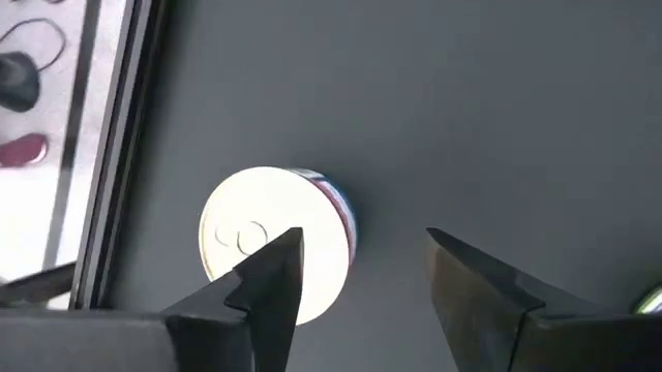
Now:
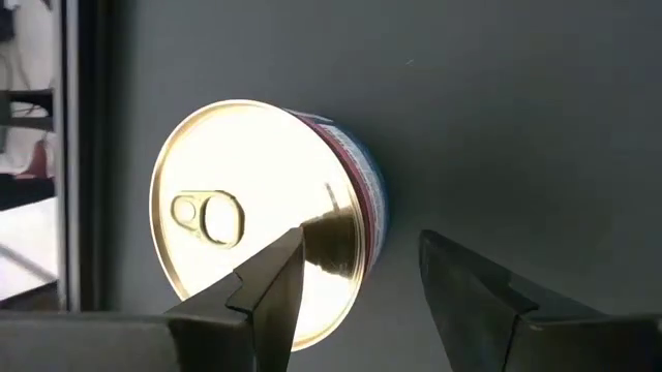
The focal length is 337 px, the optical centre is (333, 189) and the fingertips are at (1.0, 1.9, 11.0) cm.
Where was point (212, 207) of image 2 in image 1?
[246, 232]
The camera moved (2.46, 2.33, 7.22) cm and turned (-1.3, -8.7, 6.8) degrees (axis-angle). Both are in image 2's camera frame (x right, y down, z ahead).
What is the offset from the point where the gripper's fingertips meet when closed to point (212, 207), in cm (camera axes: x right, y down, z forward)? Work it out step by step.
Same point in image 1: (246, 232)
Lens distortion: small
Without the rotation = (246, 232) rotated by (1.3, 8.7, -6.8) degrees = (304, 230)
Parallax in x = 304 - 212 = 92 px
Pixels from centre = 304 - 333 = -29 px
Depth = (focal length * move right - pixels from centre * move ahead) / parallax = (337 * 2.46 - (-29) * 7.22) / 92 = (829.02 - (-209.38)) / 92 = 1038.4 / 92 = 11.3 cm
Right of the camera = (x - centre x) * depth / focal length = (212 - 333) * 11.3 / 337 = -4.1 cm
Down from the camera = (y - centre y) * depth / focal length = (207 - 189) * 11.3 / 337 = 0.6 cm
Offset = (right, down, depth) - fingertips = (-4.1, 0.6, 11.3) - (1.0, 1.9, 11.0) = (-5.1, -1.3, 0.3) cm
Would closing now pinch that exact spot? no
